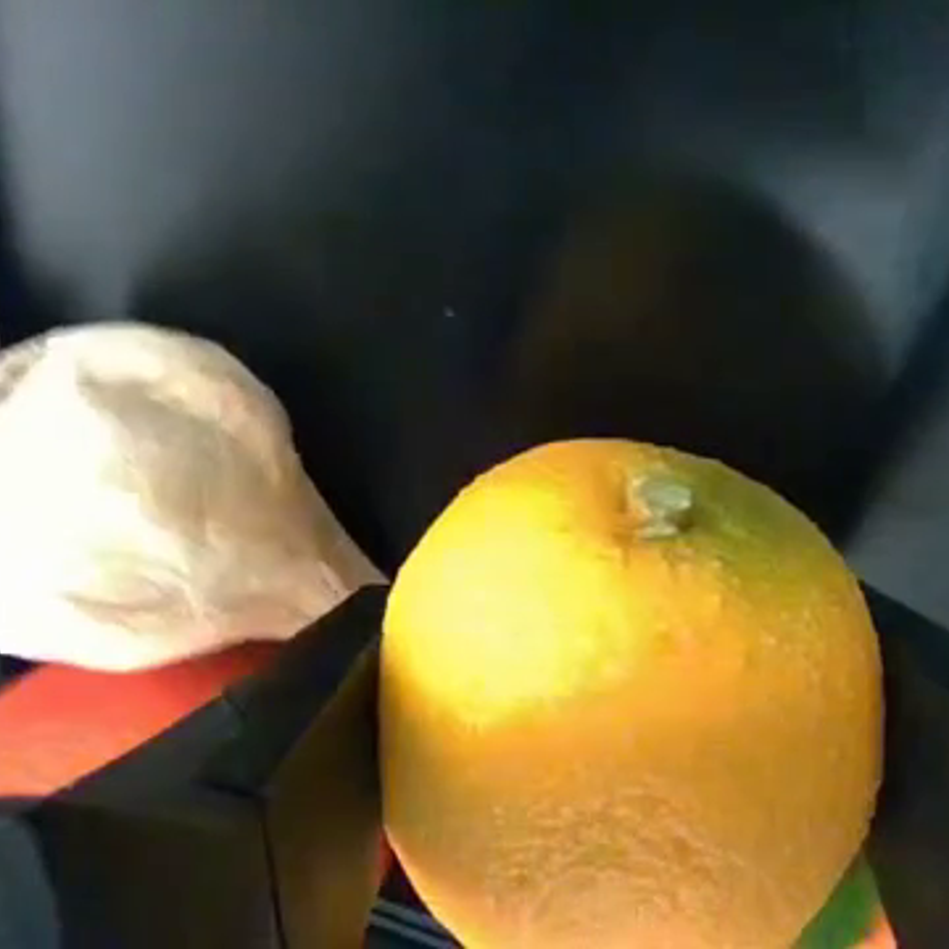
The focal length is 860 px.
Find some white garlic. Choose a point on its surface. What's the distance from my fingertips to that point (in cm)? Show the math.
Where the fingertips would meet: pixel (612, 631), depth ≈ 11.0 cm
White garlic: pixel (138, 541), depth ≈ 9.7 cm
Ahead = object depth − fingertip depth = 9.7 − 11.0 = -1.3 cm
Right of the fingertips ≈ -5.5 cm
Down from the fingertips ≈ -1.2 cm
Straight-line distance = √(ahead² + right² + down²) = √((-1.3)² + (-5.5)² + (-1.2)²) = 5.8 cm
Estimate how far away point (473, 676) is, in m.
0.08
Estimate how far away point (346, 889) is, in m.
0.08
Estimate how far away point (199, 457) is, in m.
0.10
